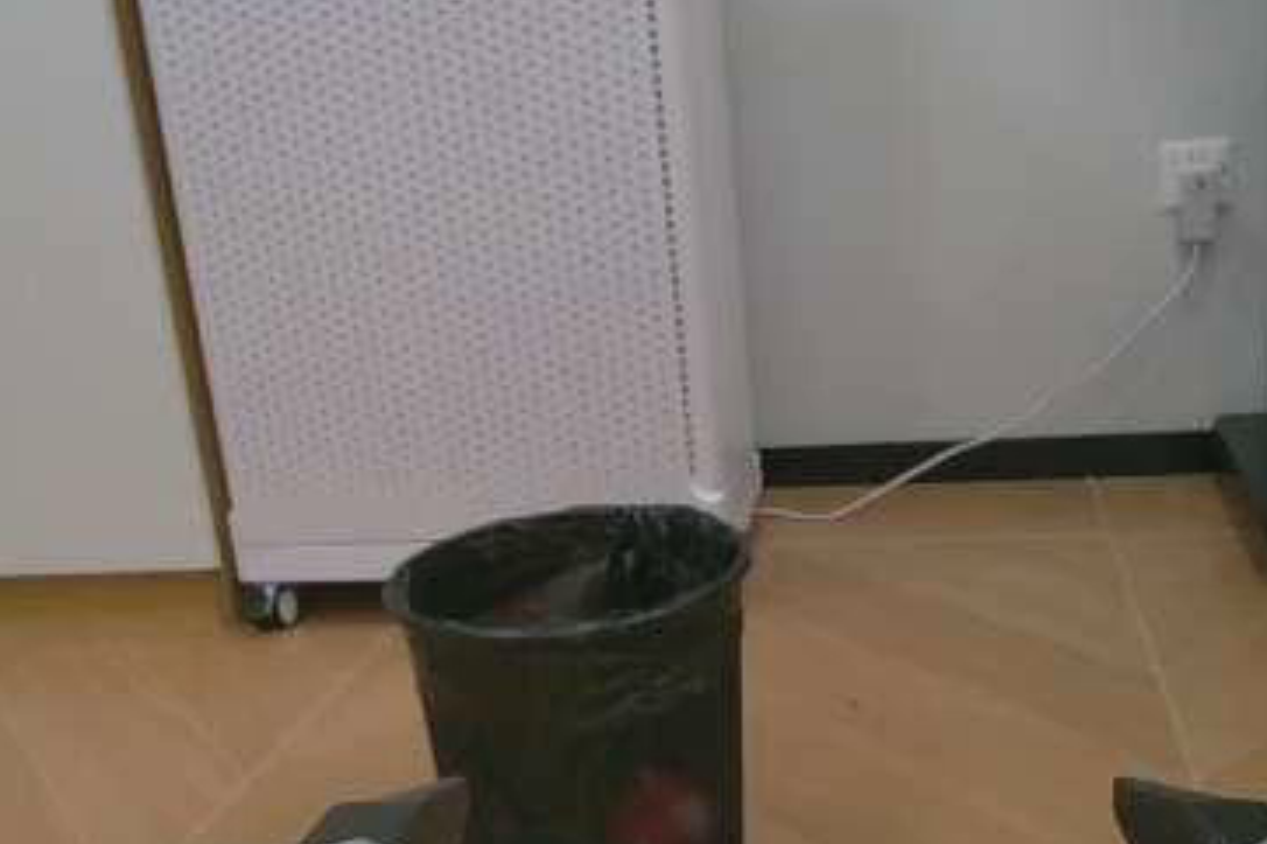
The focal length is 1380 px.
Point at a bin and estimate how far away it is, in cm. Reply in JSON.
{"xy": [572, 712], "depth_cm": 80.3}
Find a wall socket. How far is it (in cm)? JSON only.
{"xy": [1198, 176], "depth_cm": 170.9}
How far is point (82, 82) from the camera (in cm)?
139.6
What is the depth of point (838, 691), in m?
1.294
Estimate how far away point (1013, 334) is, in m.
1.827
